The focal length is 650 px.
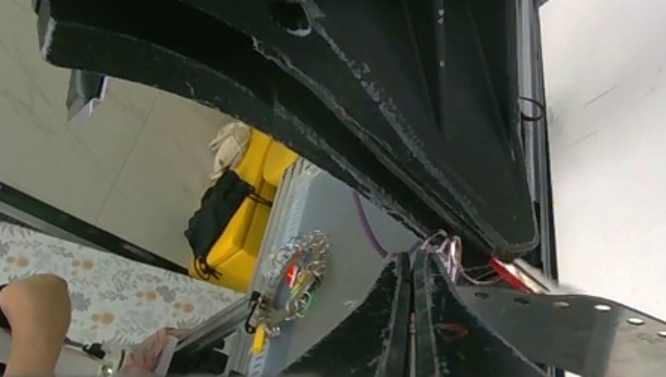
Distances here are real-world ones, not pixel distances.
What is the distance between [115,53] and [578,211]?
0.455 metres

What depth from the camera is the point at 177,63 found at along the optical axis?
0.527 ft

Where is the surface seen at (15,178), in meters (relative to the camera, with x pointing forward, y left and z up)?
(2.636, 1.196, 0.038)

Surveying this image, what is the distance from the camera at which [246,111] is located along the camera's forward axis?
17.0cm

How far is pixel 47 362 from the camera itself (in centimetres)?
97.3

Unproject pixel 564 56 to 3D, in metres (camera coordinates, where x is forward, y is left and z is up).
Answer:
(0.661, -0.247, 0.141)

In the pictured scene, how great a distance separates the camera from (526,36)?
73.0 cm

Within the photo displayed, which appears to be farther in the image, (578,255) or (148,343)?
(148,343)

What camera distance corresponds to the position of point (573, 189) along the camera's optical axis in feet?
1.799

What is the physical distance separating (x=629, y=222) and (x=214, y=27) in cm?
41.5

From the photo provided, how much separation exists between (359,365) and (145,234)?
112.05 inches

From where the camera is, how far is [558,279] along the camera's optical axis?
1.685ft

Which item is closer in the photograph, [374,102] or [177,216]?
[374,102]

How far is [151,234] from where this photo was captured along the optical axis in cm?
283.2

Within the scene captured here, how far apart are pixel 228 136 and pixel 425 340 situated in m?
2.976

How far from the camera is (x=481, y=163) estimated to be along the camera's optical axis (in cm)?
15.8

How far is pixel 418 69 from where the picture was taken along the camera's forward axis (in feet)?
0.516

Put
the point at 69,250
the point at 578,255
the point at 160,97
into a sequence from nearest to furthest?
1. the point at 578,255
2. the point at 69,250
3. the point at 160,97

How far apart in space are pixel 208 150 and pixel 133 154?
1.111 ft

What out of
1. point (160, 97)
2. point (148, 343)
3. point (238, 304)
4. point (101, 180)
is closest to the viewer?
point (238, 304)

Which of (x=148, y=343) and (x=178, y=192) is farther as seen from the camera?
(x=178, y=192)

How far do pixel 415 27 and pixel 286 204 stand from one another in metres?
0.957

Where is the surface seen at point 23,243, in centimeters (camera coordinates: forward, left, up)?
(253.9, 112.5, -20.1)
